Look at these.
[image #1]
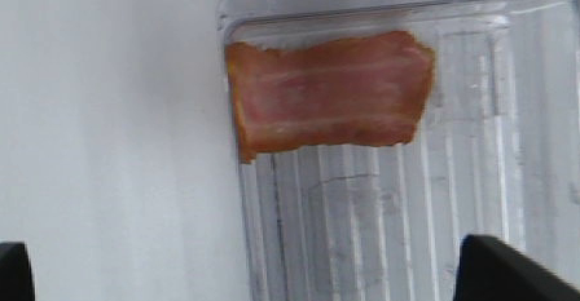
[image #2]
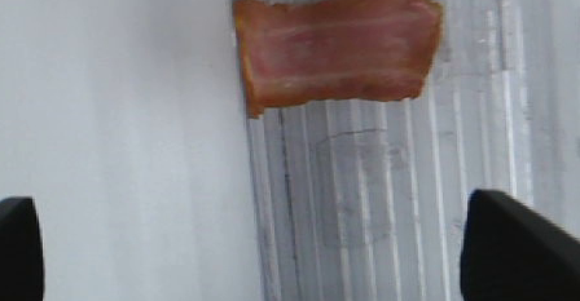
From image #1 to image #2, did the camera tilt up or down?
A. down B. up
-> A.
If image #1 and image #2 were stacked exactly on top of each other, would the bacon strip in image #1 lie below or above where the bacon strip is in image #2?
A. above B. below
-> B.
